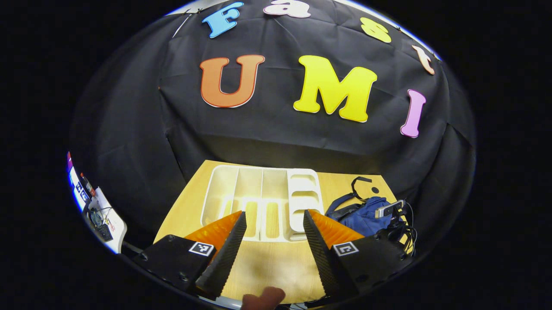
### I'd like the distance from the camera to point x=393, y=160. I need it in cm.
57.7 centimetres

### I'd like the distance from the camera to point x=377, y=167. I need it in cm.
63.8 centimetres

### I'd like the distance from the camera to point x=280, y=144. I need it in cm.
61.5 centimetres

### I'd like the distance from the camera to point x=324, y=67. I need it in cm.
38.6 centimetres

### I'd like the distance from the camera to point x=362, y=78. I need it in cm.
38.1 centimetres

